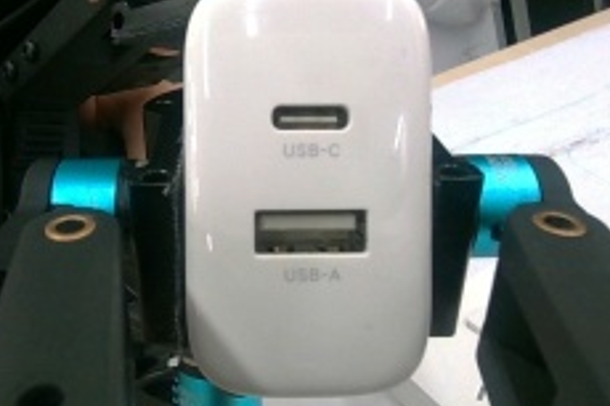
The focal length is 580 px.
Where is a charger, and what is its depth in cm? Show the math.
Location: (308, 179)
Edge pixels: (184, 185), (430, 185)
Size in pixels = 430 − 184 = 246 px
Physical size ≈ 3.5 cm
Depth = focal length × physical size ÷ size in pixels = 580 × 3.5 ÷ 246 = 8.3 cm
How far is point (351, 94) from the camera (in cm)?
8.0
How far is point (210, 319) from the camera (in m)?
0.082
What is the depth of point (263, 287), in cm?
8.1
